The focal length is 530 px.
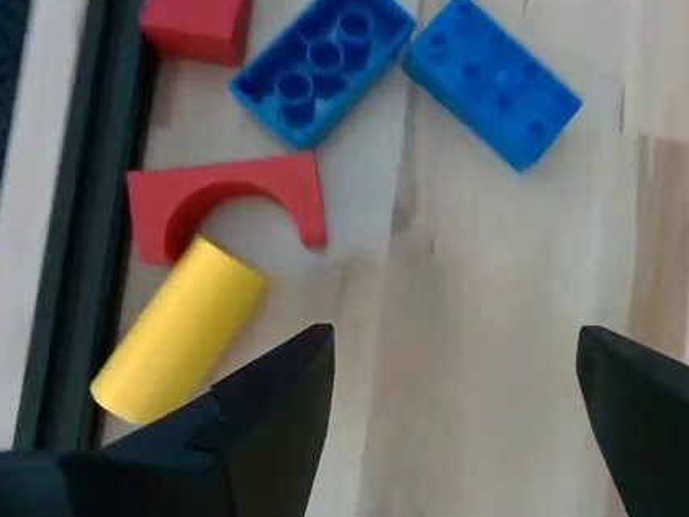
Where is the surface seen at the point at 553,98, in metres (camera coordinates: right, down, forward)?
(0.079, -0.061, 0.192)

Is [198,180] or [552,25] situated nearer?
[198,180]

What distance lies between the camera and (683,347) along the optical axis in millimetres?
211

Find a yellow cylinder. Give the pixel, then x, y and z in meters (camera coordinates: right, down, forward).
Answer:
(179, 332), at (-0.052, 0.024, 0.176)

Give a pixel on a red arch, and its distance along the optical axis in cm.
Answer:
(226, 177), 17.6 cm

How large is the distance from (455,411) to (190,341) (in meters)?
0.103

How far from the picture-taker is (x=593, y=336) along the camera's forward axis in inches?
3.73

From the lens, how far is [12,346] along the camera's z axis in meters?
0.188

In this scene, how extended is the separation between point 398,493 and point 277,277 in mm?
95

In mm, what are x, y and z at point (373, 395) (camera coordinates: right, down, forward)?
(12, 53, 205)

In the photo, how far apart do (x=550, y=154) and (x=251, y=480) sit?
0.617 feet

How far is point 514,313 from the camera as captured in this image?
0.208m

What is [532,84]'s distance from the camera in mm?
192

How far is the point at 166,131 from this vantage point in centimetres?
20.4

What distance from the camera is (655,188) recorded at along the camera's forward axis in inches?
8.37

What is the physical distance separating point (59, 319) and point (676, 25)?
0.888 ft

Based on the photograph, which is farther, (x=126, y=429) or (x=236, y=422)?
(x=126, y=429)

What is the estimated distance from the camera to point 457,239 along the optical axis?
20.8 cm

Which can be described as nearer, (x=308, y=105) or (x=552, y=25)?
(x=308, y=105)
